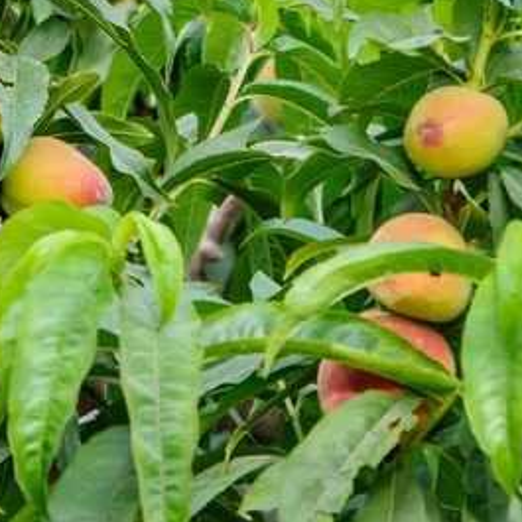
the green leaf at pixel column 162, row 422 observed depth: 1.049 m.
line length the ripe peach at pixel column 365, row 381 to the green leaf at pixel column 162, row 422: 0.160 m.
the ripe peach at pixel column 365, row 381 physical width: 0.062 m.
